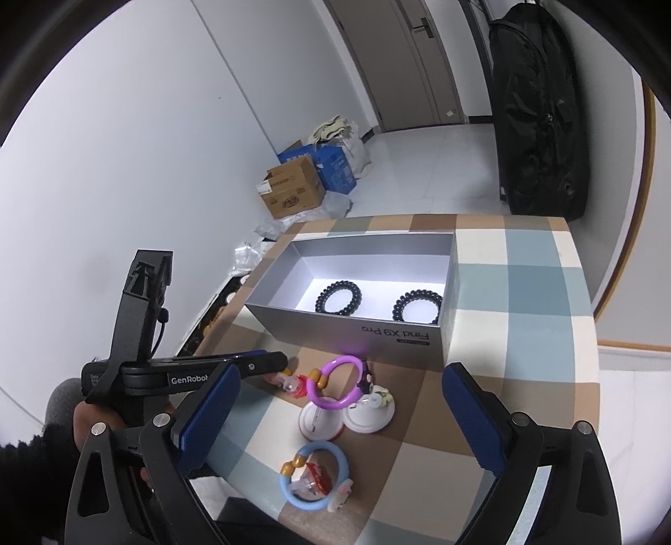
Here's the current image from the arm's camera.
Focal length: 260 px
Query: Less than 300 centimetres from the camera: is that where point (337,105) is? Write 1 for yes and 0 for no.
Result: 1
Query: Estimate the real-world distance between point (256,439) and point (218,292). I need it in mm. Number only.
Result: 1045
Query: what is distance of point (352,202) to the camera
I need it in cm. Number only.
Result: 137
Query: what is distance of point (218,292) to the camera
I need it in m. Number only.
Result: 1.11
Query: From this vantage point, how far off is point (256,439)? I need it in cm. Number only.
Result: 20
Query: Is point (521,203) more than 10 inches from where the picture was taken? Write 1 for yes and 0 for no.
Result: 1
